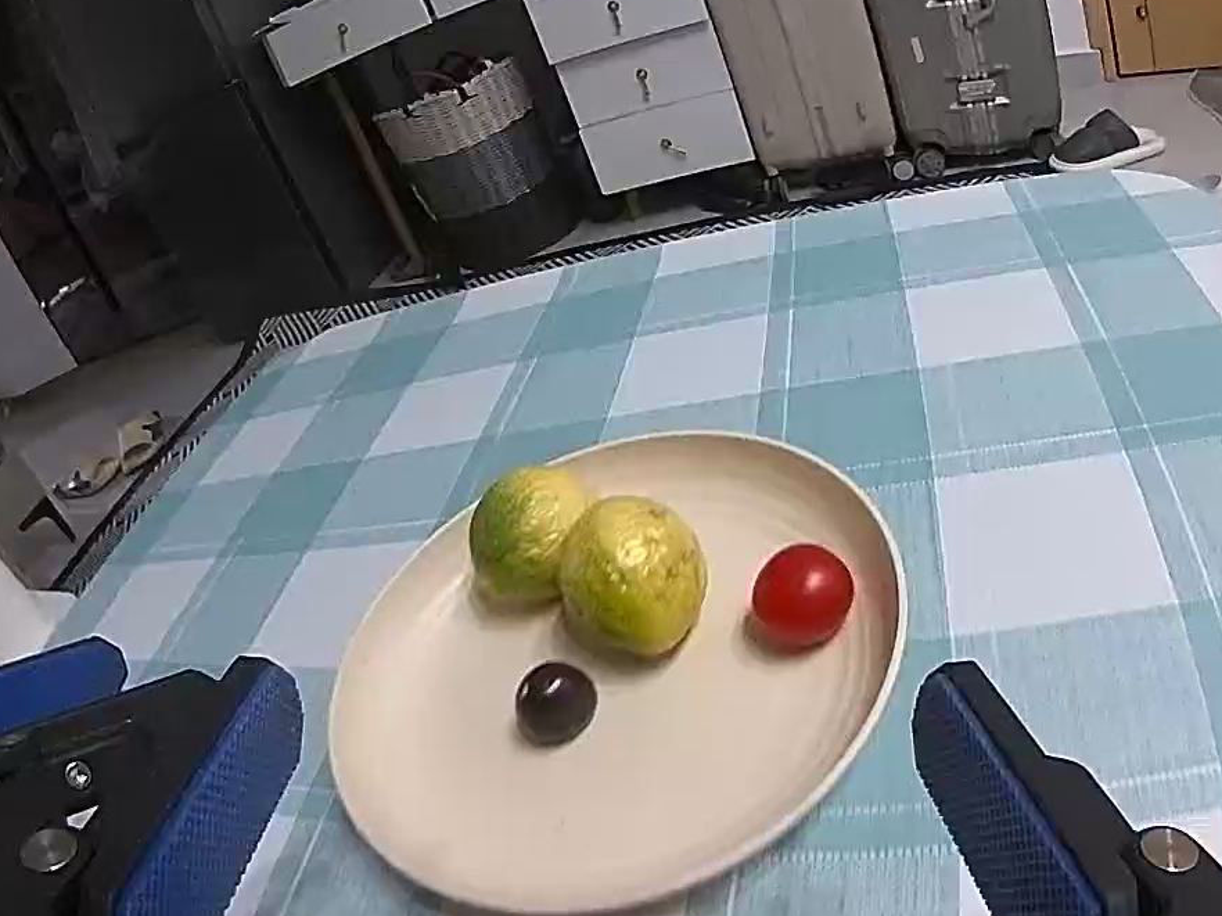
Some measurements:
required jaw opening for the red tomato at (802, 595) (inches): 1.4
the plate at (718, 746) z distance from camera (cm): 28.6
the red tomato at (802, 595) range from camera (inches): 11.5
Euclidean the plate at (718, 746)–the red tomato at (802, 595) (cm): 6.1
